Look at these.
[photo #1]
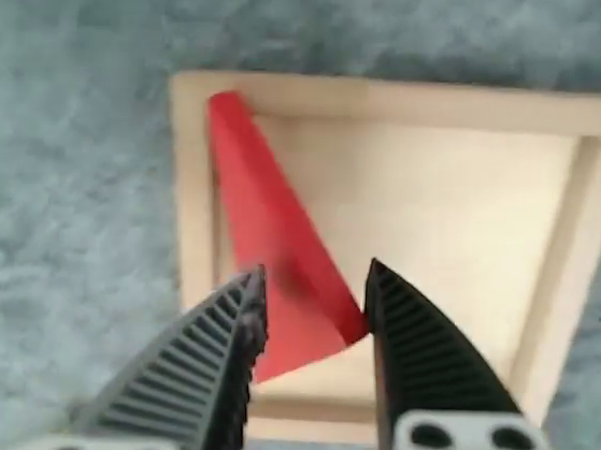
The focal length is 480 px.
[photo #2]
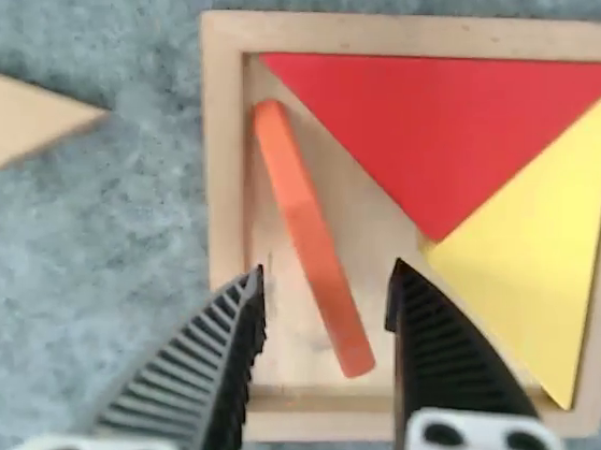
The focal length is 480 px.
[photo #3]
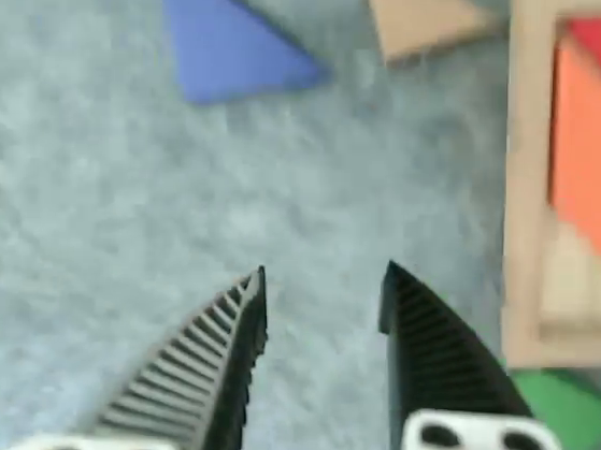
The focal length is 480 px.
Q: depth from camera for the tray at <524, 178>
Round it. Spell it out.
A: sixteen centimetres
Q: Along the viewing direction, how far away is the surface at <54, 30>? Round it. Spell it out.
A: seventeen centimetres
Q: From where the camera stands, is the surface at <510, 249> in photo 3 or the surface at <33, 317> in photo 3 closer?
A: the surface at <510, 249> in photo 3
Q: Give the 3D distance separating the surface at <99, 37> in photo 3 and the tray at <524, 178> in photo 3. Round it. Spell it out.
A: fifteen centimetres
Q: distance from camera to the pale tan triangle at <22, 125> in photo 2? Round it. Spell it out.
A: thirteen centimetres
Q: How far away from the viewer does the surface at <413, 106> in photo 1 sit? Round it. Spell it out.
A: thirteen centimetres
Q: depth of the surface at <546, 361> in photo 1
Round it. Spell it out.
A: sixteen centimetres
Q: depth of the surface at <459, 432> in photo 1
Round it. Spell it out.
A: seven centimetres
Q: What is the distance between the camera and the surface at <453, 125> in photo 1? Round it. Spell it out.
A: fourteen centimetres
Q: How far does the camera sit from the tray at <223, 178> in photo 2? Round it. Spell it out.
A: thirteen centimetres
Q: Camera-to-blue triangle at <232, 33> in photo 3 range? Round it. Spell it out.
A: fifteen centimetres
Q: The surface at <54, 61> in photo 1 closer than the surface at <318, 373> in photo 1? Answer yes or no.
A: yes
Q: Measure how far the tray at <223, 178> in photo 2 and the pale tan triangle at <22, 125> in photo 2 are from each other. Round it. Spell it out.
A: five centimetres
